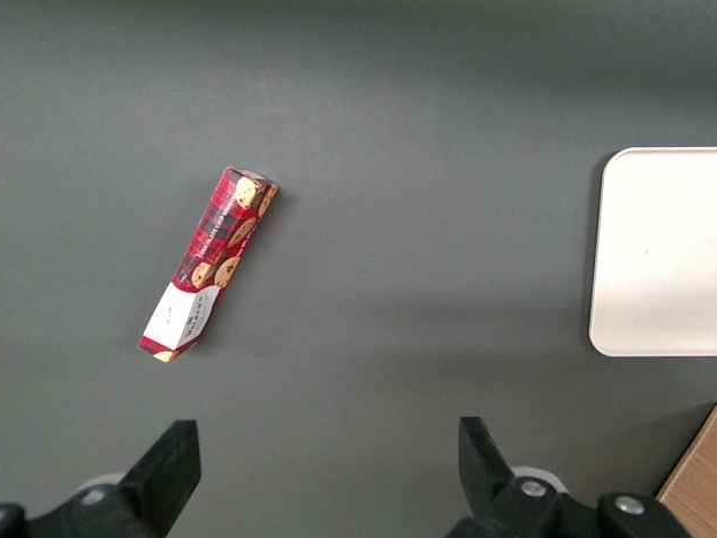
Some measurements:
For the spot at (x=390, y=31) and the spot at (x=224, y=469), whose distance to the camera is larger? Use a full sentence. Looking at the spot at (x=390, y=31) and the spot at (x=224, y=469), the one further back is the spot at (x=224, y=469).
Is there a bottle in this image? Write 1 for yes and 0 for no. 0
I'd like the distance from the camera to the red cookie box. Use a full sentence. Answer unknown if you can't see it. From the viewpoint of this photo, the red cookie box is 47.3 centimetres away.
